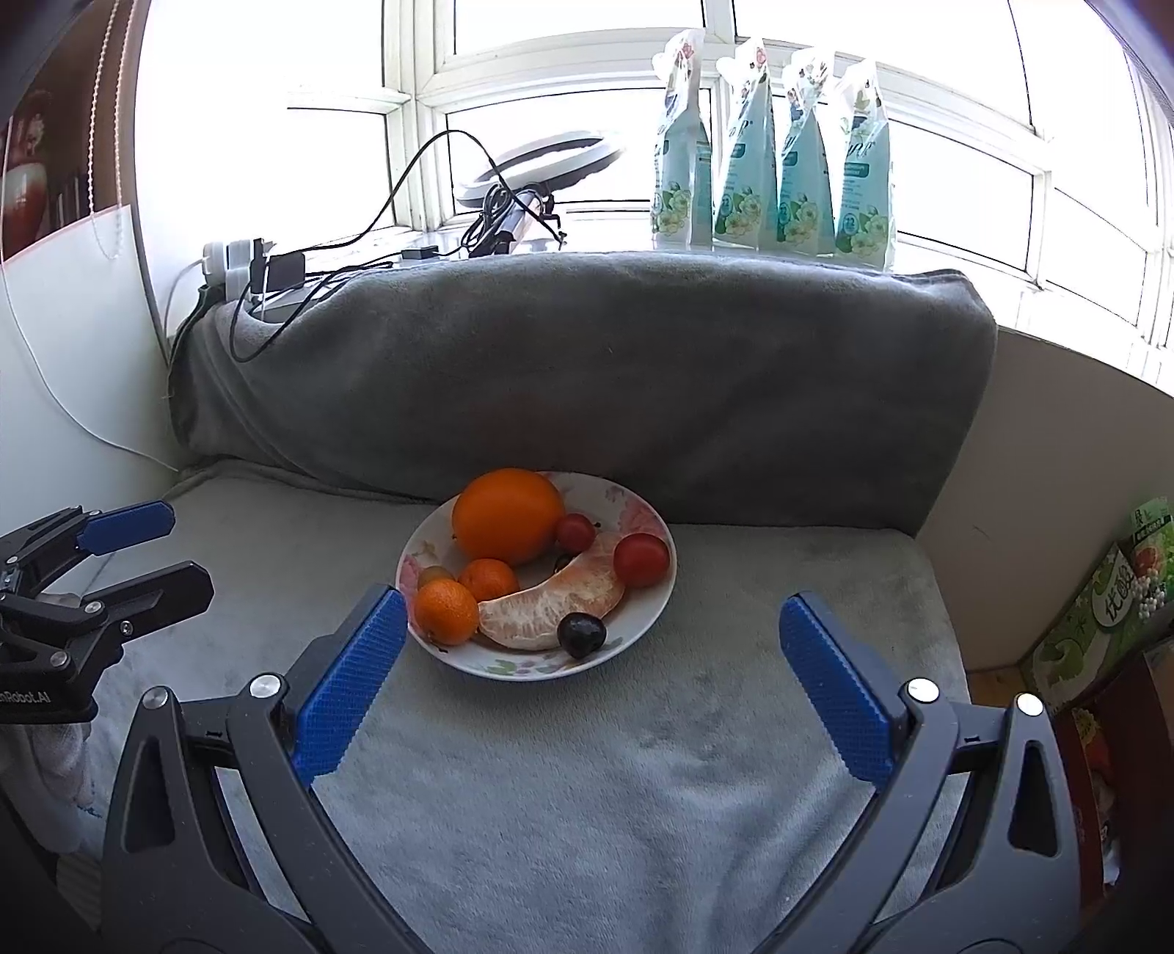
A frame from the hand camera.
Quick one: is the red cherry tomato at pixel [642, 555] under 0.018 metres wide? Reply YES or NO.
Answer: NO.
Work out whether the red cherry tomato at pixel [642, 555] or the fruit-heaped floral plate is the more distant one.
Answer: fruit-heaped floral plate
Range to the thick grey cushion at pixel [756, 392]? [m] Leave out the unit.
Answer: 0.269
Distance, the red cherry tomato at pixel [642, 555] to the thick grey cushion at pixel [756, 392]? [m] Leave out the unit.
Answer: 0.123
